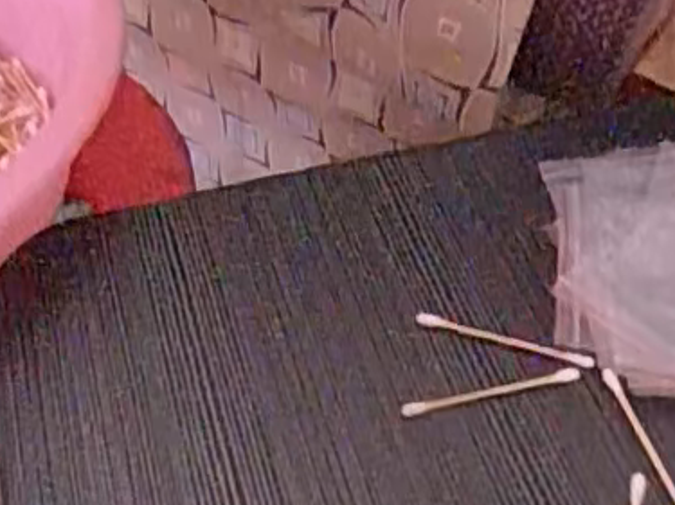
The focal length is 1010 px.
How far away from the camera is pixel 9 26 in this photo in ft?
1.985

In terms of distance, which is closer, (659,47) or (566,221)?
(566,221)

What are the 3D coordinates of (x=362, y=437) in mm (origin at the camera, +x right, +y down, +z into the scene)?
(9, 70, 381)

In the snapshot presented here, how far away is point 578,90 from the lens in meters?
0.609

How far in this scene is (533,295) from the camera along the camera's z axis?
16.32 inches

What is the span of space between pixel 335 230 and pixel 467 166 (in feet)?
0.246

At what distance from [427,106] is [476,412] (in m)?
0.326

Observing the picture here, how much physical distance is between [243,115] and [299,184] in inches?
15.40

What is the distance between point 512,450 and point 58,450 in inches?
6.66

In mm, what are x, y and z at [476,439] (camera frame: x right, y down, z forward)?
(51, 69, 379)

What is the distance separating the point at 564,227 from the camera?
1.424 feet

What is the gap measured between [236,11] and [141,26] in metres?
0.106

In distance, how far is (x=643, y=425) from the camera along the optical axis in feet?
1.262

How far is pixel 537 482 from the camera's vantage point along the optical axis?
36.7cm

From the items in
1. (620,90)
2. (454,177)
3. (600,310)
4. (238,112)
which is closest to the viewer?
(600,310)

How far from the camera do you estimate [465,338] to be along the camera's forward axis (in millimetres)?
409

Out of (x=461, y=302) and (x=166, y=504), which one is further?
(x=461, y=302)

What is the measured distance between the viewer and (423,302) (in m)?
0.418

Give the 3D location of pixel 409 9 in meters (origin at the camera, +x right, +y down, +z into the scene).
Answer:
(0.044, -0.149, 0.616)

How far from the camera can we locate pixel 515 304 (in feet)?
1.354

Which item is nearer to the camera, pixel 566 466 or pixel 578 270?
pixel 566 466

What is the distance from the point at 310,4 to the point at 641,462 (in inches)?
15.82

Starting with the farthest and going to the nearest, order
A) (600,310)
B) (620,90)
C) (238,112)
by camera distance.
(238,112) > (620,90) > (600,310)
